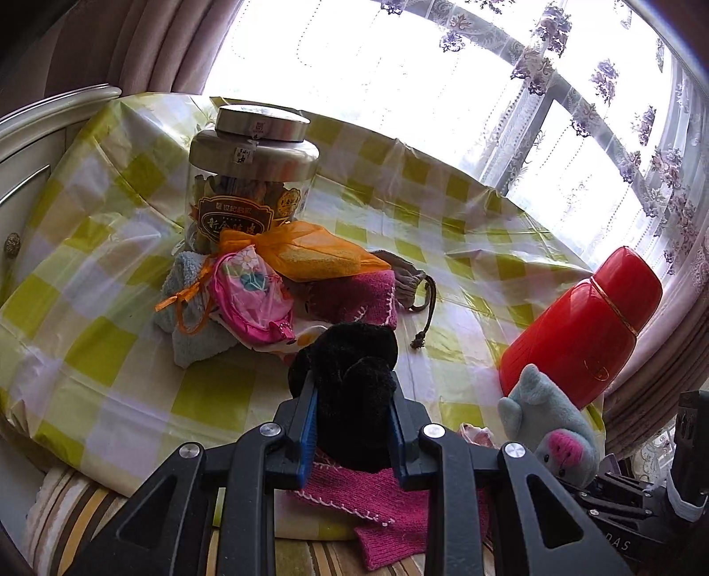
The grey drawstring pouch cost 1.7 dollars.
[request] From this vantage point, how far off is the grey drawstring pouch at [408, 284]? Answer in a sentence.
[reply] In camera coordinates, the grey drawstring pouch at [408, 284] has a depth of 32.0 cm.
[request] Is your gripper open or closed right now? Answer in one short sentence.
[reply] Your gripper is partly open, with its jaws apart and a black fuzzy item between them.
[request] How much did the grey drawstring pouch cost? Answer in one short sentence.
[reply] It cost 1.7 dollars.
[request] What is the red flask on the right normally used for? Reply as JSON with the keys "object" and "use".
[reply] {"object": "red flask", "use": "keeping drinks hot or cold"}
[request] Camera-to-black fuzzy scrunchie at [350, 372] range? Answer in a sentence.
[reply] The black fuzzy scrunchie at [350, 372] sits 9.8 cm from the camera.
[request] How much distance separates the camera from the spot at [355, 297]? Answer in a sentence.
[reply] In this image, the depth of the spot at [355, 297] is roughly 23.5 cm.
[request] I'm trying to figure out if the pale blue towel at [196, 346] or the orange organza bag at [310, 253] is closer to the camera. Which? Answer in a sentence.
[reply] Of the pale blue towel at [196, 346] and the orange organza bag at [310, 253], the lower depth value goes to the pale blue towel.
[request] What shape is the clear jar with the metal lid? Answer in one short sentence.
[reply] The jar is roughly cylindrical.
